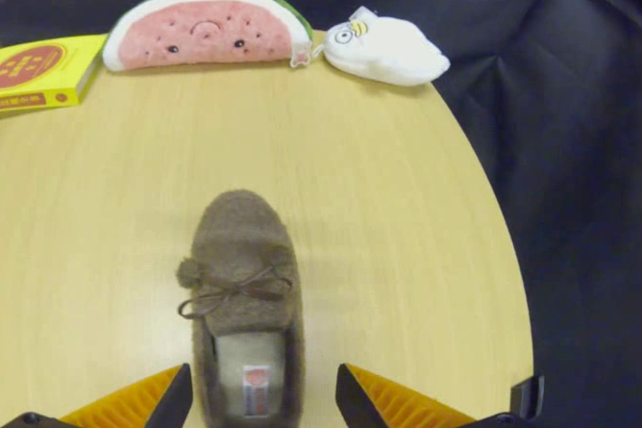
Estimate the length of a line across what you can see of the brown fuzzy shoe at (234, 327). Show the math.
Actual span ≈ 8.0 cm
Endpoints: (192, 330), (303, 324)
Span in the image = √((303 - 192)² + (330 - 324)²) = 111 px
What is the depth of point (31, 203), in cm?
26.8
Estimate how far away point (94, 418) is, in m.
0.079
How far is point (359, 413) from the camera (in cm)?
10.6
